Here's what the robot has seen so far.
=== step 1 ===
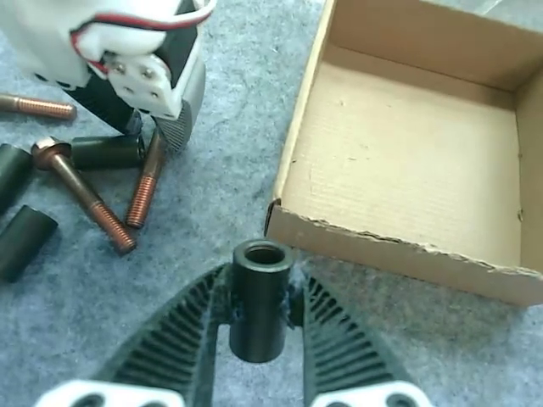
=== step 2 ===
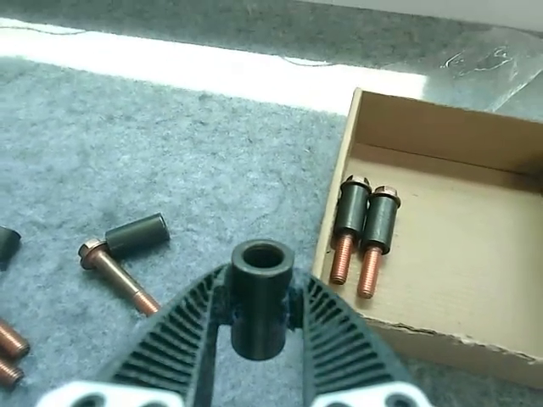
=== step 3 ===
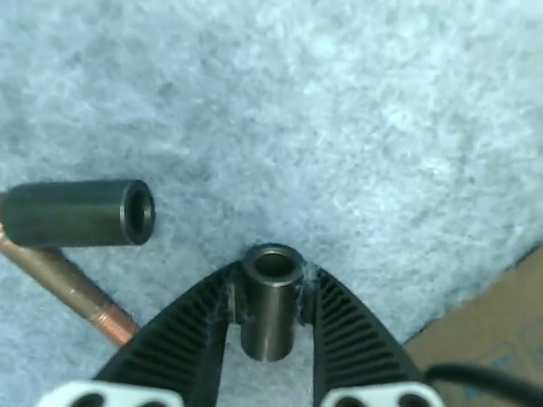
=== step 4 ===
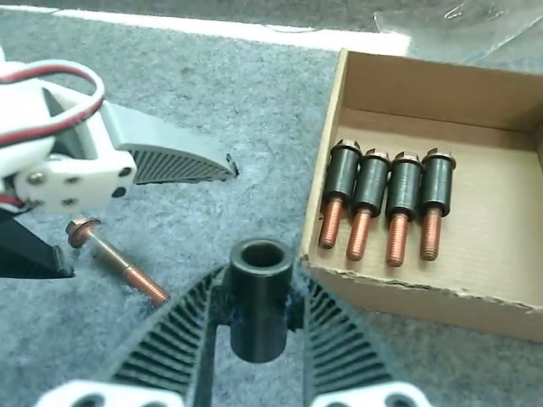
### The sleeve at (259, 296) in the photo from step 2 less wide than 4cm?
Yes

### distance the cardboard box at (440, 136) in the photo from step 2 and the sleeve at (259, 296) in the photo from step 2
I'd say 21.4cm.

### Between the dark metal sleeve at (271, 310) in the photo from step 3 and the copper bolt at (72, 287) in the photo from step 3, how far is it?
Approximately 6.3cm.

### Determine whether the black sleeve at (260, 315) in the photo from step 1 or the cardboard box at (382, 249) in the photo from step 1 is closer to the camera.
The black sleeve sits closer.

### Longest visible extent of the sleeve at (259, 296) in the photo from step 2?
Around 3.9cm, longest side.

